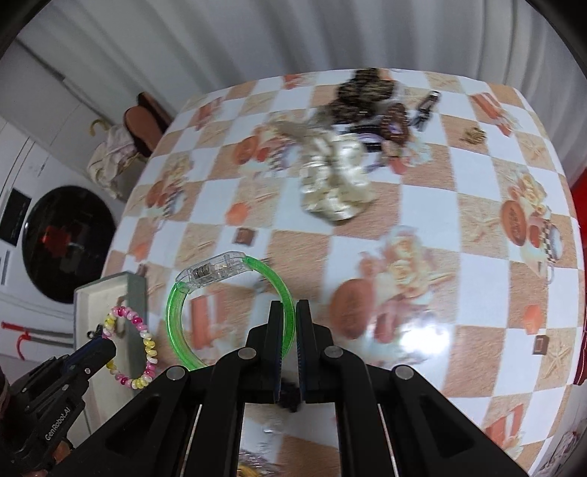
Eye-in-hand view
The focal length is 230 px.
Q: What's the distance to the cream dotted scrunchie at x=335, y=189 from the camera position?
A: Around 0.203 meters
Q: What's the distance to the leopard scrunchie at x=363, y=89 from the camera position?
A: Around 0.223 meters
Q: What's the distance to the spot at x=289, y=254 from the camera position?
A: Around 0.227 meters
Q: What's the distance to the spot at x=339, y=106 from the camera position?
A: Around 0.260 meters
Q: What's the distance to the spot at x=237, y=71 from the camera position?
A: Around 0.486 meters
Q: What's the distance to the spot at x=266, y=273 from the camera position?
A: Around 0.140 meters
